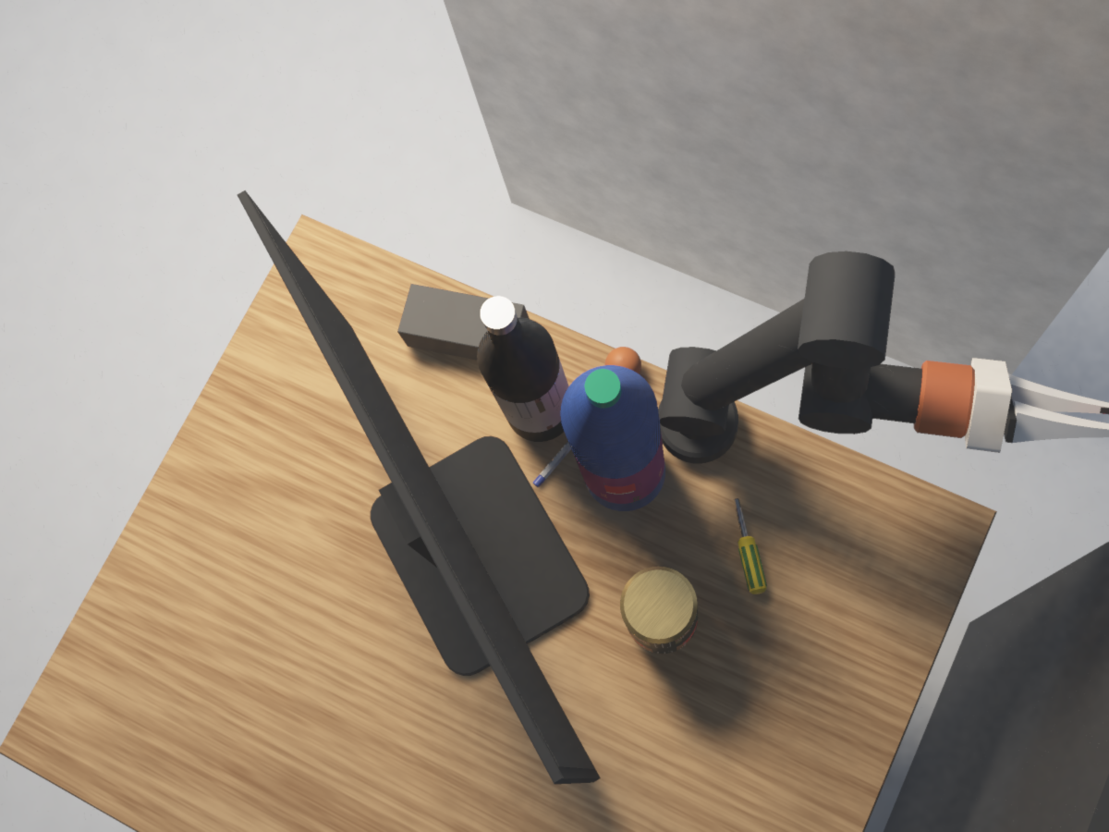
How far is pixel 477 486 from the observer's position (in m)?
1.365

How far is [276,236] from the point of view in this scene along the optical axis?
108.0cm

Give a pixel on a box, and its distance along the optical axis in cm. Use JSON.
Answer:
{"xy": [444, 321], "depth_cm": 137.8}

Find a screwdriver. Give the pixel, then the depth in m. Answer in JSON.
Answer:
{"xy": [749, 556], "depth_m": 1.303}

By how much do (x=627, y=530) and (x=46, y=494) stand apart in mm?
1242

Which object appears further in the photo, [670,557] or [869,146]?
[869,146]

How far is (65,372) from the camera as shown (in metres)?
2.213

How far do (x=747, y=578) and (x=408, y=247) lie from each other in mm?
1109

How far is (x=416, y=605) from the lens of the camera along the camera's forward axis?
133.8 centimetres

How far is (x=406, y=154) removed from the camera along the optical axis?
2.254 metres

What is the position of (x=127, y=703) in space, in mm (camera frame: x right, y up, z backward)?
(-457, -308, -1354)

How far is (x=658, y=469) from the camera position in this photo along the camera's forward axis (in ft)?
4.150

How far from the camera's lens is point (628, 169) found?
72.77 inches

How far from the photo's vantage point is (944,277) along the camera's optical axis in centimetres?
169.9

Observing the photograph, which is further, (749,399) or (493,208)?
(493,208)

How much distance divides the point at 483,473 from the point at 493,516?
0.048 meters

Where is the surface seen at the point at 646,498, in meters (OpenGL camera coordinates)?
(0.096, -0.086, -1.322)

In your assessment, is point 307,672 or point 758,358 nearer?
point 758,358

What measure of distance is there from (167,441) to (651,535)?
1.120m
